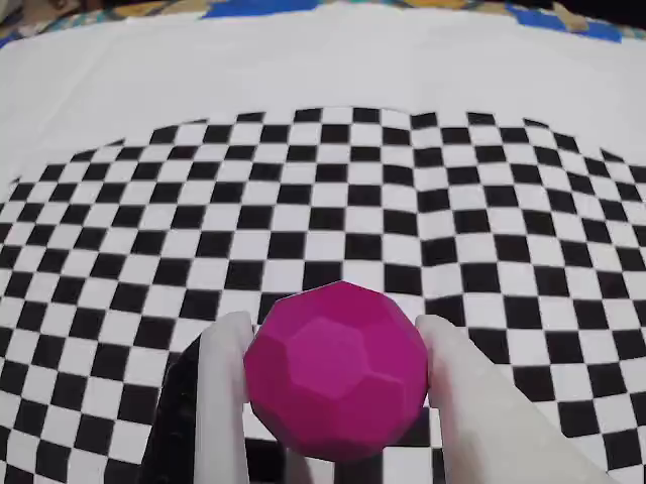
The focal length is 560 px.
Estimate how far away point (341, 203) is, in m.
0.314
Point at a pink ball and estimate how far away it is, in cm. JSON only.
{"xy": [335, 358], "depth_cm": 9.8}
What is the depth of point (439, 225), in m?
0.305
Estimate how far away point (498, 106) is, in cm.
38.9
